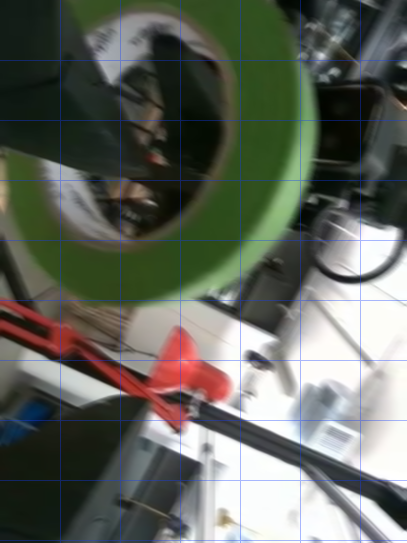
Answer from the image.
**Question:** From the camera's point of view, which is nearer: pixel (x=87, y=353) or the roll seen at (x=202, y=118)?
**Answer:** roll seen at (x=202, y=118)

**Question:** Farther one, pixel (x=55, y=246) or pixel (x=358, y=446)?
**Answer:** pixel (x=358, y=446)

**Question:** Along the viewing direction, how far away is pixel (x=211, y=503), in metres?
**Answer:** 3.1

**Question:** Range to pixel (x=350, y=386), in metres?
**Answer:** 3.3

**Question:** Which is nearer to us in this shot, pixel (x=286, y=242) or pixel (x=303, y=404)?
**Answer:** pixel (x=303, y=404)

